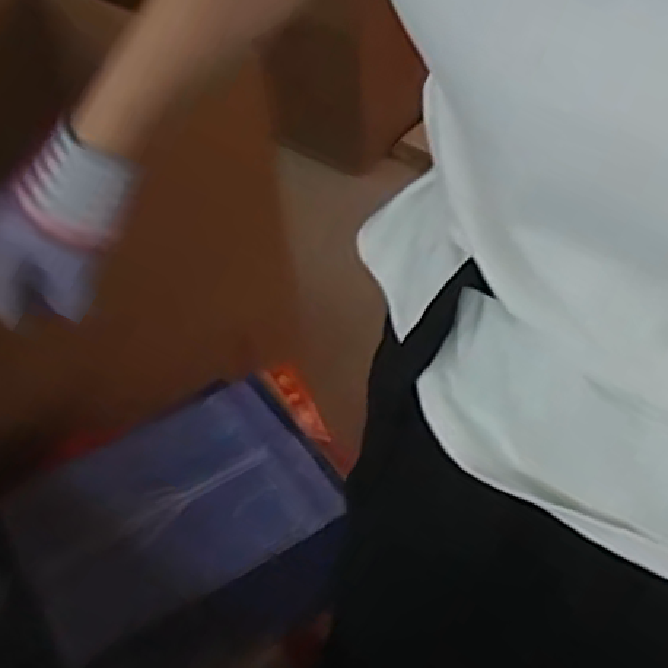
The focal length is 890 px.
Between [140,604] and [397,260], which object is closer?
[397,260]

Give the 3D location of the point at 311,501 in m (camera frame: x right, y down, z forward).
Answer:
(-0.022, 0.161, 0.854)

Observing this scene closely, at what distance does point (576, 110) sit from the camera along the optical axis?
0.769 ft

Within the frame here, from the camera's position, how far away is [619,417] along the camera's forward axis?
0.325m

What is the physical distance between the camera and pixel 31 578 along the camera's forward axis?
81.7 centimetres

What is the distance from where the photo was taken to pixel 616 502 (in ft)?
1.111

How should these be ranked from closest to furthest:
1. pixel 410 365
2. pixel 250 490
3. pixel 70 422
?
1. pixel 410 365
2. pixel 250 490
3. pixel 70 422

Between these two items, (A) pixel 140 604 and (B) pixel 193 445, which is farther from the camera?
(B) pixel 193 445

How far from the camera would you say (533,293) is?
0.974ft

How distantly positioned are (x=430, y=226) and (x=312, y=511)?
1.619 ft

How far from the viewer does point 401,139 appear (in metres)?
2.172

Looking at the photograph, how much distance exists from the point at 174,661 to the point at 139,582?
90 mm

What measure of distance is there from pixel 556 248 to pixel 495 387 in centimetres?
11.3

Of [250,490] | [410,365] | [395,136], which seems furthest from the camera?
[395,136]

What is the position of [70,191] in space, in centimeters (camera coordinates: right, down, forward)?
(-14.5, -7.8, 50.1)

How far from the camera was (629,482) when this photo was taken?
0.332 m

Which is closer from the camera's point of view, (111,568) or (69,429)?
(111,568)

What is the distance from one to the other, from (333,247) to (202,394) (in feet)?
3.667

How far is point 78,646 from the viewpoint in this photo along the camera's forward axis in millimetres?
776

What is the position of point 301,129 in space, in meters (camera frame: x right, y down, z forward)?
(-0.067, -0.428, 1.877)

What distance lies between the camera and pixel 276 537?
0.838m

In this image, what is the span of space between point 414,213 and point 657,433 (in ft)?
0.548

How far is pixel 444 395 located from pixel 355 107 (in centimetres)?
165.6
